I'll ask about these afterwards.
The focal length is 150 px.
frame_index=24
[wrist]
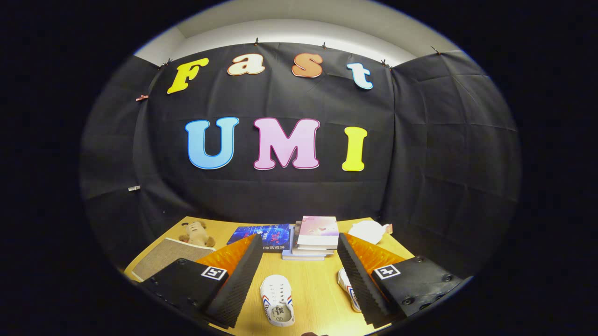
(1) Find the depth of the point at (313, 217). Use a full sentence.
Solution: The estimated depth of the point at (313, 217) from the camera is 67.1 centimetres.
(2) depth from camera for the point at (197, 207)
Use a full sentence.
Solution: Looking through the camera, the point at (197, 207) is about 80.1 centimetres away.
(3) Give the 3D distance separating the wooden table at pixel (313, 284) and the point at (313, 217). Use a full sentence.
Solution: A straight line from the wooden table at pixel (313, 284) to the point at (313, 217) would be 36.0 centimetres long.
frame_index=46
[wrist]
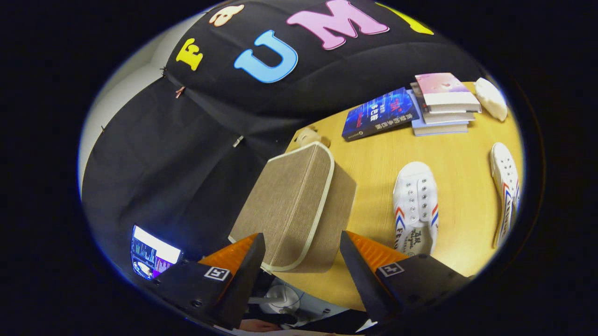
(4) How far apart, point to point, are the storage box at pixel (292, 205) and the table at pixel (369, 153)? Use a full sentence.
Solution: The storage box at pixel (292, 205) and the table at pixel (369, 153) sit about 30.8 centimetres from each other.
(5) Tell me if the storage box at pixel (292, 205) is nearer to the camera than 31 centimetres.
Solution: Yes
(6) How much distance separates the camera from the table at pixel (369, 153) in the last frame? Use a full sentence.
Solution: The table at pixel (369, 153) in the last frame is at a depth of 41.9 centimetres.
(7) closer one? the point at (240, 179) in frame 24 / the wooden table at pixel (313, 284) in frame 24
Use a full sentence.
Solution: Between the point at (240, 179) in frame 24 and the wooden table at pixel (313, 284) in frame 24, the one that comes first in depth is the wooden table at pixel (313, 284) in frame 24.
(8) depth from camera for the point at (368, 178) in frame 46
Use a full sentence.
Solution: The z-distance from the camera to the point at (368, 178) in frame 46 is 37.1 centimetres.
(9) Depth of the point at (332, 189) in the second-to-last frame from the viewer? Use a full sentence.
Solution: The distance between the lens and the point at (332, 189) in the second-to-last frame is 87.9 centimetres.
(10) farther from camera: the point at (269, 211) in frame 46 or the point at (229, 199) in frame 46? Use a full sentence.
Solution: Between the point at (269, 211) in frame 46 and the point at (229, 199) in frame 46, the one lying at greater depth is the point at (229, 199) in frame 46.
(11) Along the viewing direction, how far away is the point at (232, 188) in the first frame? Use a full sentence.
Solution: The distance from the camera to the point at (232, 188) in the first frame is 79.4 centimetres.
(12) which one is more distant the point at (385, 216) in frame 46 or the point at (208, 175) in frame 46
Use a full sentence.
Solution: Of the pair the point at (385, 216) in frame 46 and the point at (208, 175) in frame 46, the one farther out is the point at (208, 175) in frame 46.
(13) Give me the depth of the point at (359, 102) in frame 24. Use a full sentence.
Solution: In camera coordinates, the point at (359, 102) in frame 24 has a depth of 82.5 centimetres.
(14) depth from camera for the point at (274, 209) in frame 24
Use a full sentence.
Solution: The picture puts the point at (274, 209) in frame 24 at a depth of 84.5 centimetres.
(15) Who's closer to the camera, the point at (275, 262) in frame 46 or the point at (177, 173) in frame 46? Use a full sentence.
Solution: Between the point at (275, 262) in frame 46 and the point at (177, 173) in frame 46, the lens is nearest to the point at (275, 262) in frame 46.
